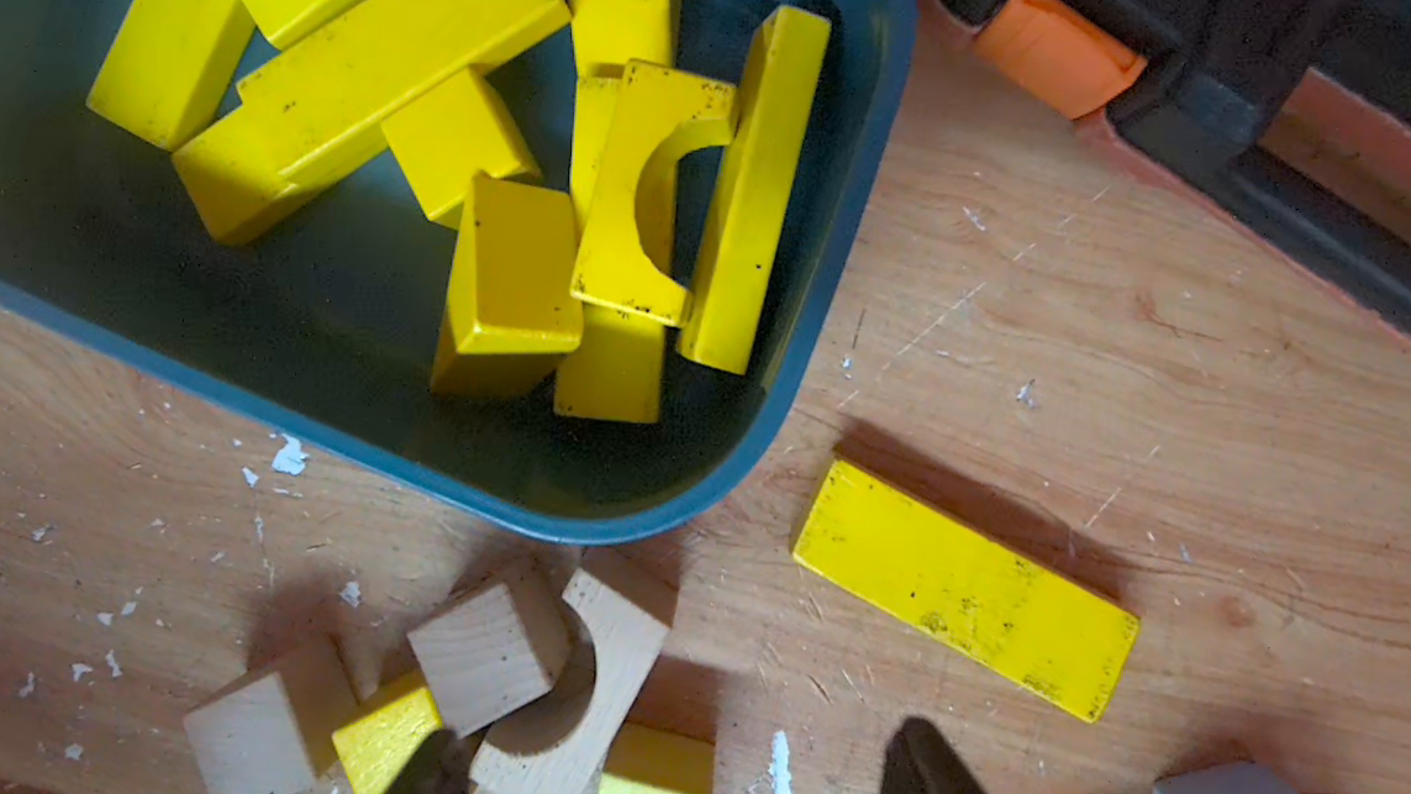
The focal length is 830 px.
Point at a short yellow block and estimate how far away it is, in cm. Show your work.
Position in the image: (910, 558)
Endpoints: (811, 509), (1120, 673)
Size in pixels = sqrt((1120 - 811)**2 + (673 - 509)**2) = 350 px
True size ~ 9.0 cm
Distance = focal length * true size / size in pixels = 830 * 9.0 / 350 = 21.3 cm
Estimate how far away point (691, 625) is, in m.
0.245
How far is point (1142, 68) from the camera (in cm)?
19.5
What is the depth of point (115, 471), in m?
0.263
